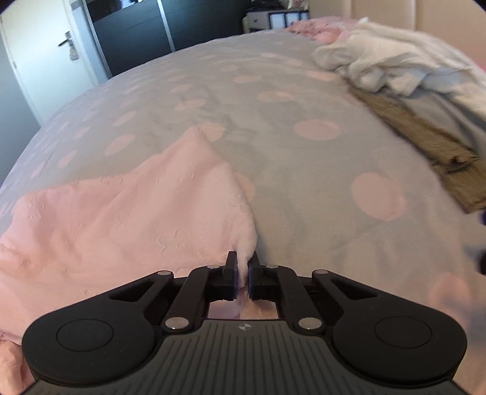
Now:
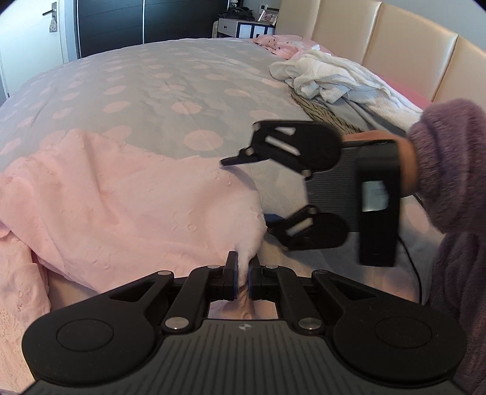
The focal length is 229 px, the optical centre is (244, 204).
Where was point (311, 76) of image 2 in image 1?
[372, 60]
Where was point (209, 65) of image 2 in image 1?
[239, 64]
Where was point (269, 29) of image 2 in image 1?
[303, 14]
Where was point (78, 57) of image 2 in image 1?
[109, 79]
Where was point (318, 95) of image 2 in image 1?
[385, 85]
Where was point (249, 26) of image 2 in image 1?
[280, 15]
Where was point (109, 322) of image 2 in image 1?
on the gripper
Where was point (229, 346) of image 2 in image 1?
on the gripper
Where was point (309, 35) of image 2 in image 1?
[347, 13]
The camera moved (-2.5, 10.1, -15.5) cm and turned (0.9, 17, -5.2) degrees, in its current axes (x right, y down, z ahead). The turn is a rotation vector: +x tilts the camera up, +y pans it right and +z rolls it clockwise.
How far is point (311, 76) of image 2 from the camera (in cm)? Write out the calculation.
In image 1: (372, 60)
Lens distortion: too large to triangulate
Depth ≈ 51.8 cm
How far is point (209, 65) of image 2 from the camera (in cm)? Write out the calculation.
In image 1: (239, 64)
Lens distortion: too large to triangulate
Depth ≈ 76.4 cm
